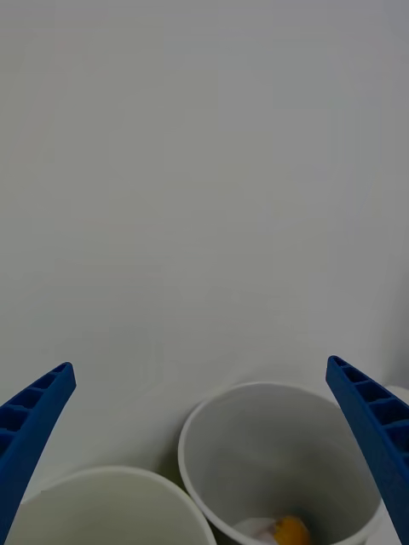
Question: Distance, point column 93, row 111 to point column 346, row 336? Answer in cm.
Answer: 52.6

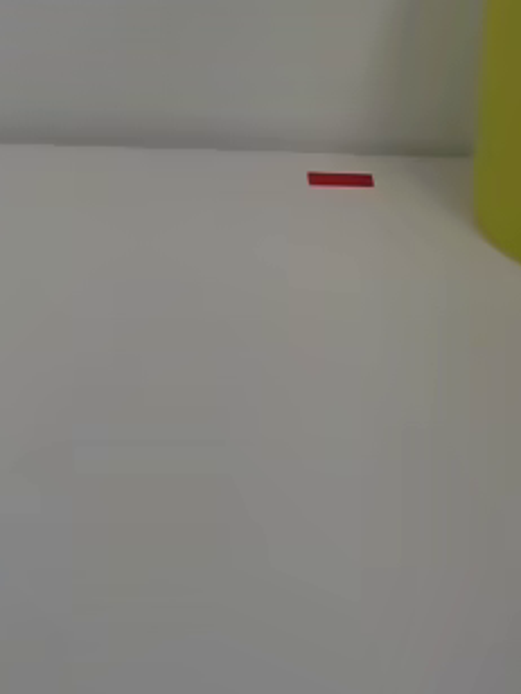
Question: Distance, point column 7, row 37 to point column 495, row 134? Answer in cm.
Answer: 34.1

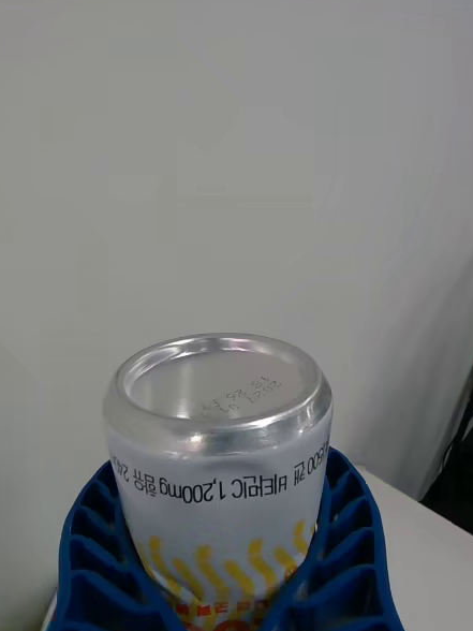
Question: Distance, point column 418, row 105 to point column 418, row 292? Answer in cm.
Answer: 33.5

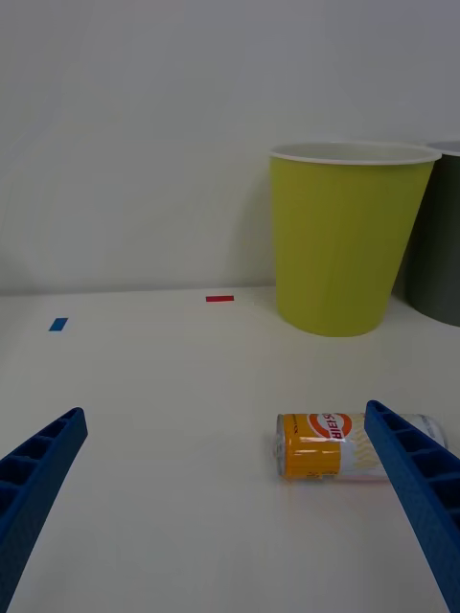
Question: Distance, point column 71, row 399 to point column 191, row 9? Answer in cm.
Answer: 49.8

